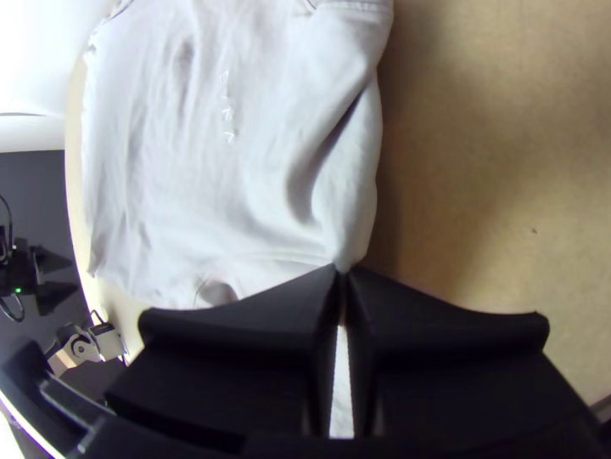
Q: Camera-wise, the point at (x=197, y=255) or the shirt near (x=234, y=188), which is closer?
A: shirt near (x=234, y=188)
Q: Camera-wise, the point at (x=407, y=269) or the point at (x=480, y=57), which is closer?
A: point at (x=480, y=57)
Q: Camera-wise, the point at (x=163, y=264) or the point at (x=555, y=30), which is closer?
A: point at (x=555, y=30)
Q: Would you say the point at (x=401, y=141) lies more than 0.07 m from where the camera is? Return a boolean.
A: true
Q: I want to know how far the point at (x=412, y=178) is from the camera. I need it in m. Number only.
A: 0.138
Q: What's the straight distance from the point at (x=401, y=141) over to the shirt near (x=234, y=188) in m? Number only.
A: 0.118
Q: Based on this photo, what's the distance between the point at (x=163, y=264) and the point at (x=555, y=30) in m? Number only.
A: 0.358
